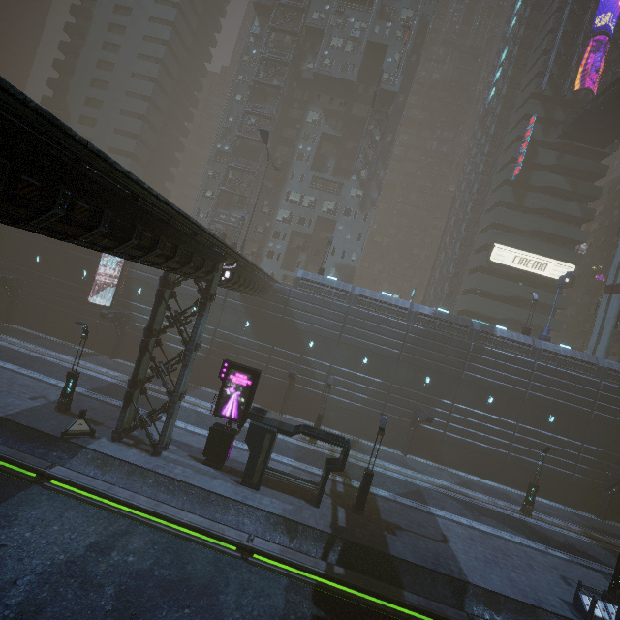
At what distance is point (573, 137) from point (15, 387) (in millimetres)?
61129

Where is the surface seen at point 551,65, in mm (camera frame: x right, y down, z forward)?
(30042, -30404, 38531)

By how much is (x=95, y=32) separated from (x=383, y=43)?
4411 cm

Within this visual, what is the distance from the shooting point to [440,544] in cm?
1709

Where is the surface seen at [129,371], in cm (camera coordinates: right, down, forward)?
(-1692, 576, 2903)

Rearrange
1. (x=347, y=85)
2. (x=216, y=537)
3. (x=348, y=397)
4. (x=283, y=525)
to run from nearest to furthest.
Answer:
(x=216, y=537) < (x=283, y=525) < (x=348, y=397) < (x=347, y=85)

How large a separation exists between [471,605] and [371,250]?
6280 centimetres

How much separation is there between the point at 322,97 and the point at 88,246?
4724 centimetres

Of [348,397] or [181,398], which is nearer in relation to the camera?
[181,398]

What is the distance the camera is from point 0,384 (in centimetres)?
1994

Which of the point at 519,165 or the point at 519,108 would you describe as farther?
the point at 519,108

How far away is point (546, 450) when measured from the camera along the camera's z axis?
947 inches

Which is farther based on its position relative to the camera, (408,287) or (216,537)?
(408,287)

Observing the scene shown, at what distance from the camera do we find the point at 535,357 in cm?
2930

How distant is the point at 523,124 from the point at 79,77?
214ft

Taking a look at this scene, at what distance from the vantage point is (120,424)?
1748 cm

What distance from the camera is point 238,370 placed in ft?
59.1

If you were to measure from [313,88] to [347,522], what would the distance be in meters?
52.7

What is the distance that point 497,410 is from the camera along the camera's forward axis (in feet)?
95.7

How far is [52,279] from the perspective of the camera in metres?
32.2

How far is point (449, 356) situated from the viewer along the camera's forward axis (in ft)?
97.1

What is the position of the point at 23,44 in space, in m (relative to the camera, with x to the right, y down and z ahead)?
(-68.16, -63.32, 73.81)

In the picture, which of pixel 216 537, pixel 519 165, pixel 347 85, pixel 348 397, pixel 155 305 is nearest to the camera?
pixel 216 537
